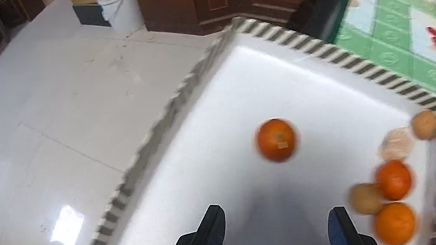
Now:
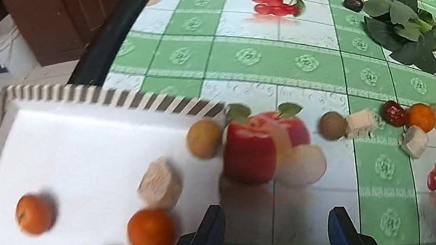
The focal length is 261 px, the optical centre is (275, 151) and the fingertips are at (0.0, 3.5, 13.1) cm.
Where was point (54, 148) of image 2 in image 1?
[290, 92]
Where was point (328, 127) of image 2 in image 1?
out of view
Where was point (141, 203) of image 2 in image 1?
[379, 158]
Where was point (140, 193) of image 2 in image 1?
[385, 148]
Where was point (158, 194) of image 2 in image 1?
[404, 153]
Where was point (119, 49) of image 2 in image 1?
[337, 33]
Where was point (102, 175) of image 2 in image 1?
[344, 128]
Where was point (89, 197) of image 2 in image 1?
[330, 142]
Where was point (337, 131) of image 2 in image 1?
out of view
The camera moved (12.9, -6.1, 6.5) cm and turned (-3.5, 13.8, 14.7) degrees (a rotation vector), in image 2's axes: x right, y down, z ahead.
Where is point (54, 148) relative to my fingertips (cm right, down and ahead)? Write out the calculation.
In image 1: (290, 92)
Lens distortion: too large to triangulate
Depth ≈ 16.1 cm
Right of the camera ≈ -18.6 cm
Down from the camera ≈ -0.2 cm
Offset = (right, down, depth) - fingertips = (-18.6, -0.2, 16.1) - (0.0, 3.5, 13.1) = (-18.6, -3.7, 3.0) cm
Is that point where the fingertips would close? no
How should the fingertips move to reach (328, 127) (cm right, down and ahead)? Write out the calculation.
In image 1: out of view, so can't triangulate
Depth ≈ 20.3 cm
Right of the camera = (x - centre x) · depth / focal length = (328 - 275) · 20.3 / 261 = 4.1 cm
Down from the camera = (y - centre y) · depth / focal length = (127 - 151) · 20.3 / 261 = -1.9 cm
Offset = (right, down, depth) - fingertips = (4.1, -1.9, 20.3) - (0.0, 3.5, 13.1) = (4.1, -5.4, 7.2) cm
Is that point where the fingertips would close? no
